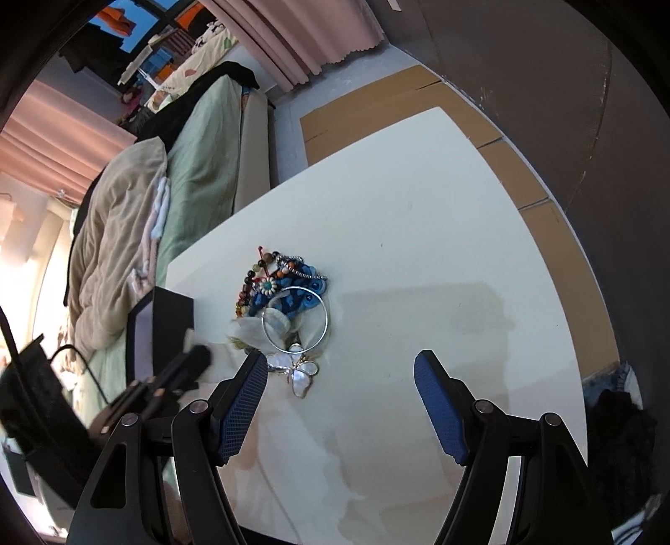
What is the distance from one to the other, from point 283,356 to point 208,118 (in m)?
0.821

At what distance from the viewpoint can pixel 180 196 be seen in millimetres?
465

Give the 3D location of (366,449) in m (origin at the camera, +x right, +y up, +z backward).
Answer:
(0.019, -0.110, -0.151)

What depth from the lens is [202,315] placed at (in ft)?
0.896

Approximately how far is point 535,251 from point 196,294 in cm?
34.9

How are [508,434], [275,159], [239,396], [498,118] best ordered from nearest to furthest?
1. [508,434]
2. [239,396]
3. [498,118]
4. [275,159]

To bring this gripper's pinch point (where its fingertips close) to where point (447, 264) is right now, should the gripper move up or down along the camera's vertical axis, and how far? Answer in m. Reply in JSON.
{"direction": "up", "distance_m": 0.052}

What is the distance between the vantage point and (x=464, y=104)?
67.8 centimetres

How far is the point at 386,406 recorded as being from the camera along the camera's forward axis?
155mm

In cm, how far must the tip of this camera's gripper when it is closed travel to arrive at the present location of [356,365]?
4.8

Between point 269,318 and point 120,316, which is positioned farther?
point 120,316

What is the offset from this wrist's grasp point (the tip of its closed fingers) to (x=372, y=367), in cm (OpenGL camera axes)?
(2.2, -1.7, -3.8)

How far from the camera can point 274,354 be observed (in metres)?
0.189

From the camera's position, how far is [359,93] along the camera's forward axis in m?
0.953

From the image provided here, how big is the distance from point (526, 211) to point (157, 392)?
76.4 cm

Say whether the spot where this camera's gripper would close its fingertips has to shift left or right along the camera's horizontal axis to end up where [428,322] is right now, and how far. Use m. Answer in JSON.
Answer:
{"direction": "right", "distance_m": 0.056}

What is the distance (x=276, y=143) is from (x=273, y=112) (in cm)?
38.0

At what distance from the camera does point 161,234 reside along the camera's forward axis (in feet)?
1.409

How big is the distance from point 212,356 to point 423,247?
0.550 ft

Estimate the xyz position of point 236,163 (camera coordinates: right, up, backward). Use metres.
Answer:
(-0.312, 0.380, -0.677)

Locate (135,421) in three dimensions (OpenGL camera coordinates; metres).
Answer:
(-0.067, -0.043, -0.056)

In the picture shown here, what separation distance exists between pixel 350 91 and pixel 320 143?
386 millimetres

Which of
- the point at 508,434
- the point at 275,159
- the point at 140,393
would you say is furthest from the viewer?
the point at 275,159

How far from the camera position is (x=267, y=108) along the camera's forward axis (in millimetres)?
1173

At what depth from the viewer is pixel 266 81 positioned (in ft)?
3.679

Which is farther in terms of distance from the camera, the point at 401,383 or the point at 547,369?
the point at 401,383

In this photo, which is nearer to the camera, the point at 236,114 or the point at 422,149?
the point at 422,149
